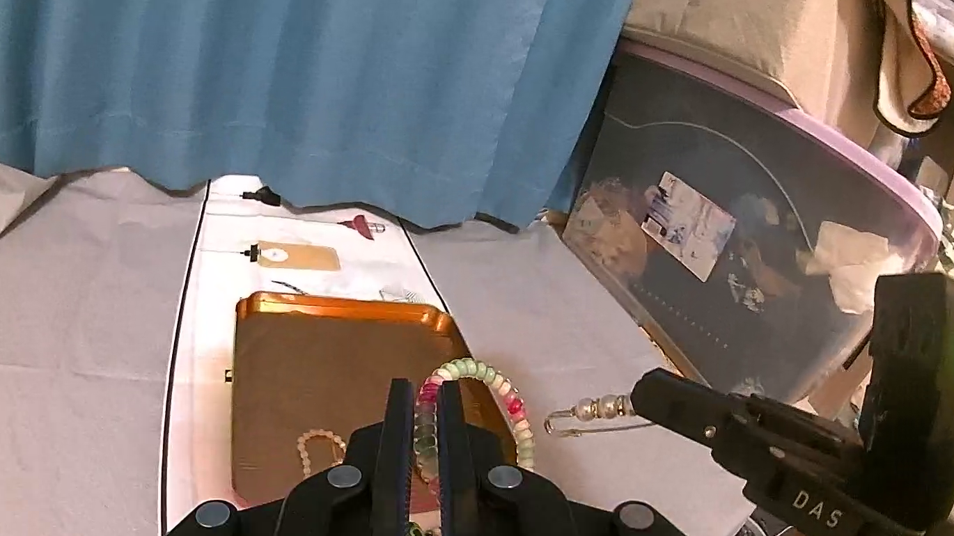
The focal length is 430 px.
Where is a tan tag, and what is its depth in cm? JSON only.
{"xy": [297, 257], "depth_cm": 55.6}
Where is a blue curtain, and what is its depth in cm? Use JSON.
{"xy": [290, 19], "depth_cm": 50.0}
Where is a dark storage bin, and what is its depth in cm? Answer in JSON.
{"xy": [743, 234], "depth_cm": 47.9}
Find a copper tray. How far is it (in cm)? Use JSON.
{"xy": [332, 360], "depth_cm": 42.9}
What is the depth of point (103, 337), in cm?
34.0
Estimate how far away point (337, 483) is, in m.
0.077
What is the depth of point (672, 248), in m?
0.604
